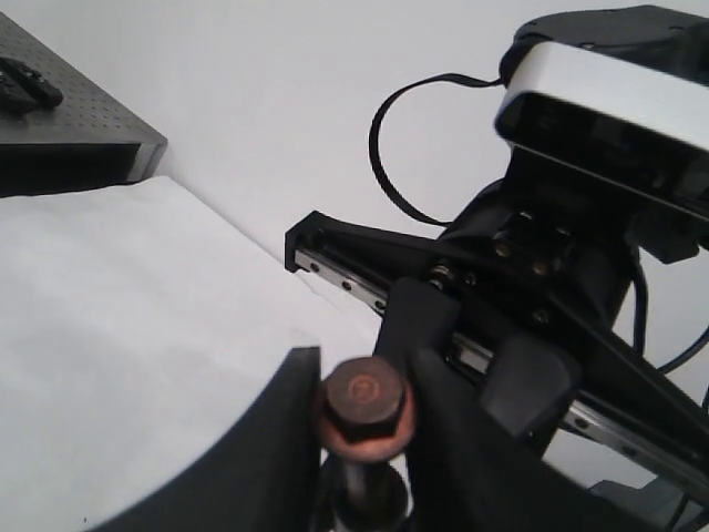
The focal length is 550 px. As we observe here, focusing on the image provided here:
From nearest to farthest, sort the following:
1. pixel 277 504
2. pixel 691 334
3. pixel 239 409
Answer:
pixel 277 504, pixel 239 409, pixel 691 334

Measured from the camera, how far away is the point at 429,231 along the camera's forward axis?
0.776m

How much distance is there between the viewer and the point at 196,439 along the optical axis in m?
0.483

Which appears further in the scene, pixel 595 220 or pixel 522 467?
pixel 595 220

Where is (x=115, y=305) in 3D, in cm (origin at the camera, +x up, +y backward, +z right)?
(-6.5, -56.8, -24.7)

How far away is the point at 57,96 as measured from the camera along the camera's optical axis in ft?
2.379

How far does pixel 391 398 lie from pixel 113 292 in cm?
56.3

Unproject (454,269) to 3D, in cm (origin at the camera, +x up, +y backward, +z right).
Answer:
(-0.9, -17.1, 3.1)

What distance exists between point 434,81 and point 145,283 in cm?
44.4

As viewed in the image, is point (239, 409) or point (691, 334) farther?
point (691, 334)

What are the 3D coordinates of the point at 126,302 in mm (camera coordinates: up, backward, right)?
(-63, -582, -242)

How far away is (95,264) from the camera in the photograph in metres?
0.606

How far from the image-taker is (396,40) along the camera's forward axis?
0.738 meters

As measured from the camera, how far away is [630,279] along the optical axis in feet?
0.594

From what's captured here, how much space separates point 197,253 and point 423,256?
616 millimetres

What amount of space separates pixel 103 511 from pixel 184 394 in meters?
0.142

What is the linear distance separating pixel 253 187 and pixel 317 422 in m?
0.786

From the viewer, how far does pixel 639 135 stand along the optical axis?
0.150 m

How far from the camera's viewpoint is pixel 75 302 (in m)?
0.541

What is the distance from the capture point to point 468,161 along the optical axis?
29.08 inches

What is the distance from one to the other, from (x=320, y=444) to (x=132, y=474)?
1.297 feet

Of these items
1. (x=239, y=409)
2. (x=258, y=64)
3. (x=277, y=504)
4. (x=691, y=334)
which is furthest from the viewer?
(x=258, y=64)

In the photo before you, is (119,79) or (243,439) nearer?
(243,439)
